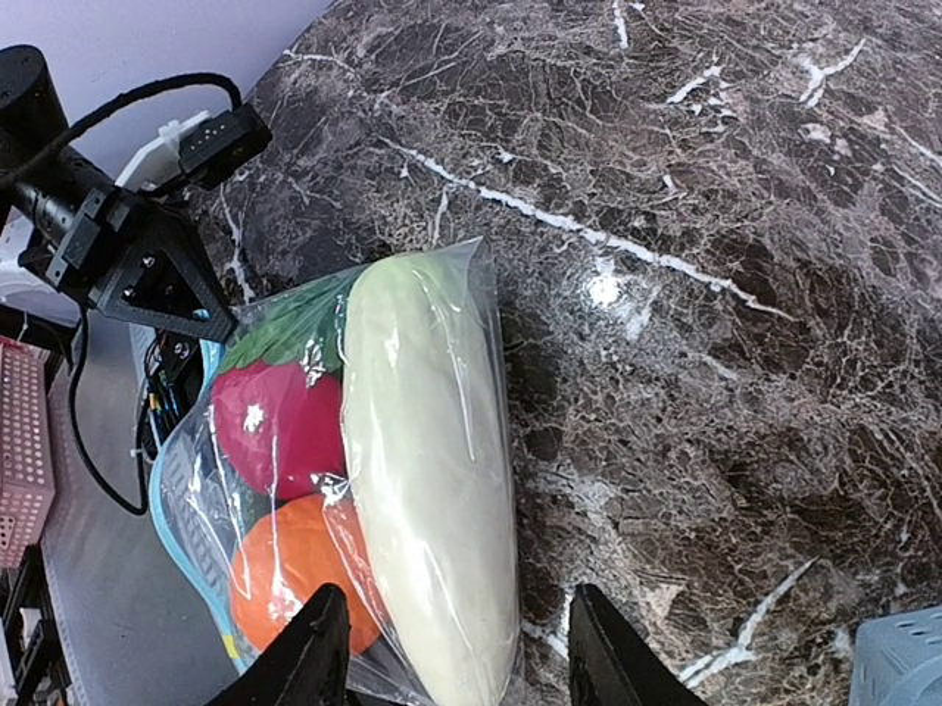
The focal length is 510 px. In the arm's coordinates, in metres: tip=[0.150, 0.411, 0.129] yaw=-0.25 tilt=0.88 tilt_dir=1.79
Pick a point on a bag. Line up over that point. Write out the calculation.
Bag: pixel (345, 405)
Spot straight below the gripper: (595, 556)
Error right in the image ≈ -0.077 m
Error up in the image ≈ 0.061 m
Image right, in the arm's axes = (cos(yaw), sin(yaw)) = (cos(-0.25), sin(-0.25)) = (0.969, -0.247)
Image up, in the arm's axes = (-sin(yaw), cos(yaw)) = (0.247, 0.969)
Move = error right * image right + error up * image up = -0.077 * (0.969, -0.247) + 0.061 * (0.247, 0.969) = (-0.060, 0.078) m
New position = tip + move = (0.150, 0.411) + (-0.060, 0.078) = (0.090, 0.489) m
Distance to move = sqrt((-0.060)^2 + 0.078^2) = 0.098 m
Already lined up (within 0.02 m)? 0.098 >= 0.02, so no
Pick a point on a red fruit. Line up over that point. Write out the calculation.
Red fruit: pixel (275, 422)
Spot straight below the gripper: (595, 556)
Error right in the image ≈ -0.116 m
Error up in the image ≈ 0.056 m
Image right, in the arm's axes = (cos(yaw), sin(yaw)) = (cos(-0.25), sin(-0.25)) = (0.969, -0.247)
Image up, in the arm's axes = (-sin(yaw), cos(yaw)) = (0.247, 0.969)
Move = error right * image right + error up * image up = -0.116 * (0.969, -0.247) + 0.056 * (0.247, 0.969) = (-0.099, 0.083) m
New position = tip + move = (0.150, 0.411) + (-0.099, 0.083) = (0.051, 0.494) m
Distance to move = sqrt((-0.099)^2 + 0.083^2) = 0.129 m
Already lined up (within 0.02 m)? 0.129 >= 0.02, so no
